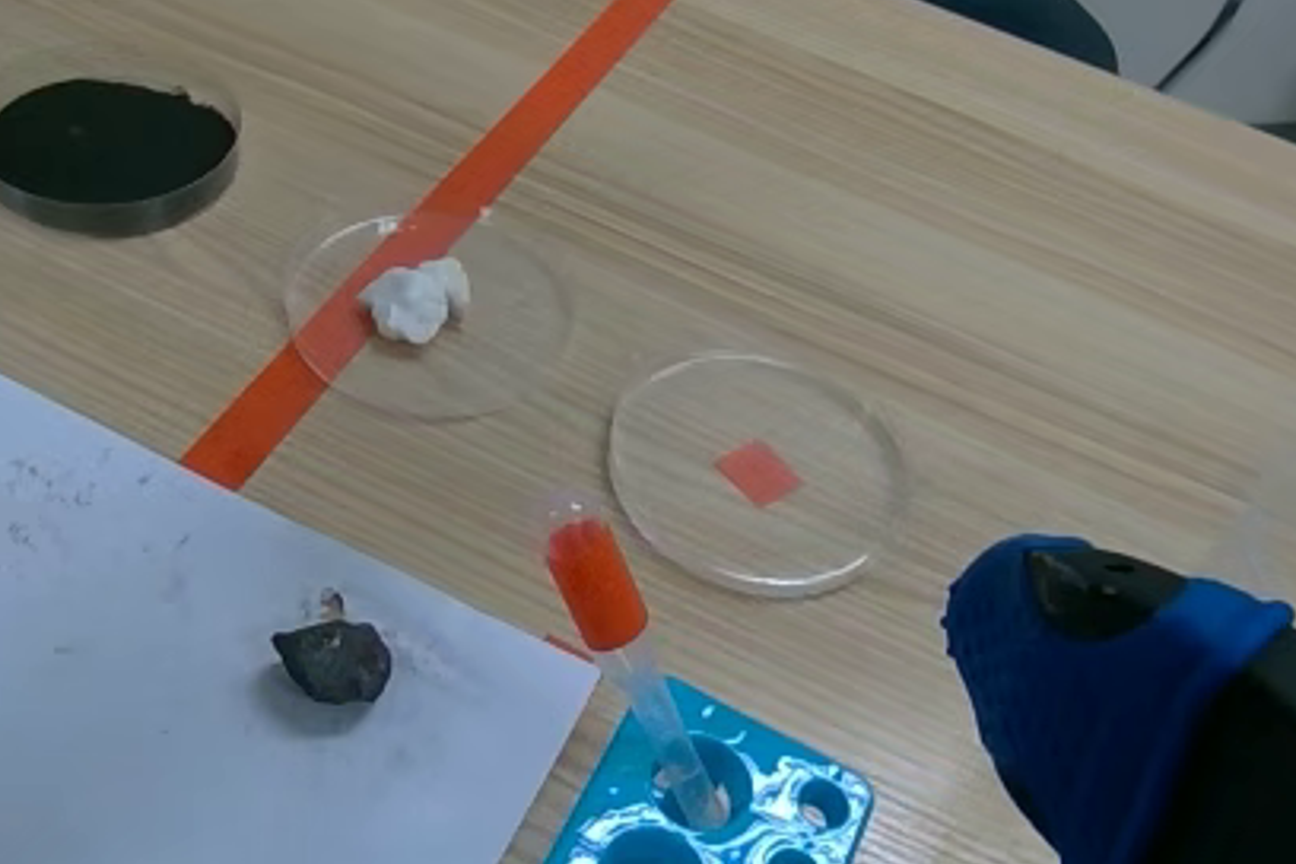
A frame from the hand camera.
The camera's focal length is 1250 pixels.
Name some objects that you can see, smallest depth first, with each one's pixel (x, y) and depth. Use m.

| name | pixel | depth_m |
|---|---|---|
| black rock | [335, 662] | 0.306 |
| clear petri dish | [751, 474] | 0.380 |
| white cotton ball | [411, 306] | 0.385 |
| white cotton ball | [449, 271] | 0.396 |
| clear petri dish | [516, 328] | 0.403 |

